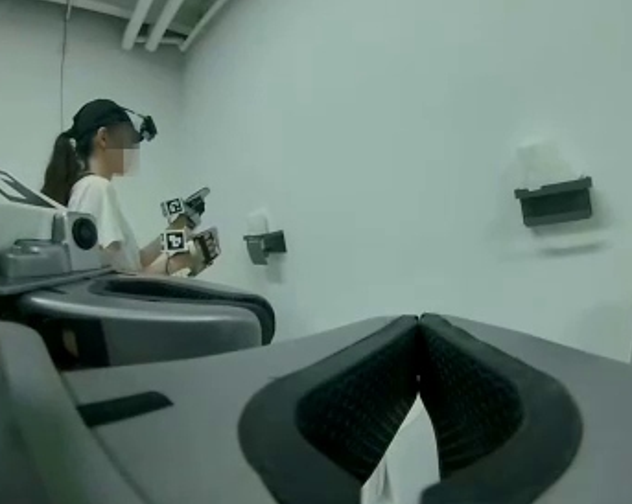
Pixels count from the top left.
### does the camera sit more than 0.21 m from the dark wall holder near column 553, row 203
Answer in JSON.
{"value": true}

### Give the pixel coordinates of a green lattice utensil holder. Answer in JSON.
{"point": null}

### What depth would a depth sensor at the camera report for point column 229, row 274 (meters)? Answer in JSON.
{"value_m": 1.720}

### need distance point column 599, row 131 to point column 358, row 262
Give it in meters. Answer in JSON.
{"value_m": 0.807}

